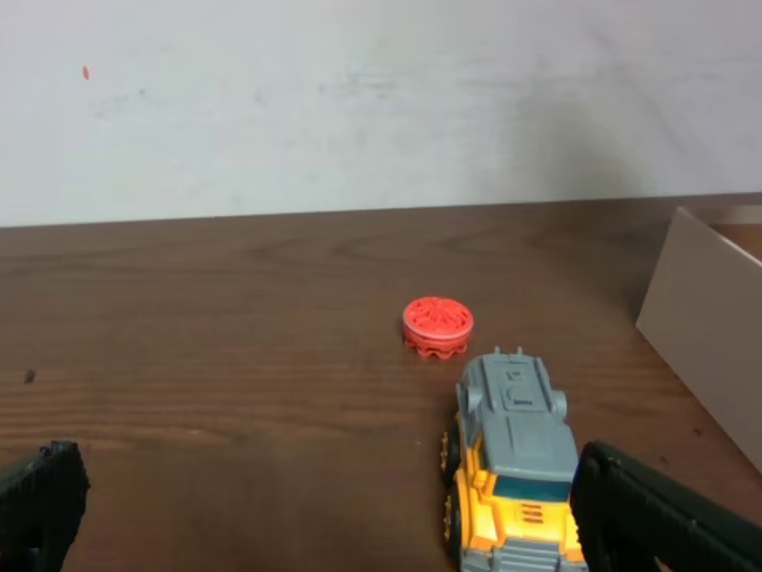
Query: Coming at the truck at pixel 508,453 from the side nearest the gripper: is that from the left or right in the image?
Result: Left
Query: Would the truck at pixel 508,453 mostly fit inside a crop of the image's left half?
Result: No
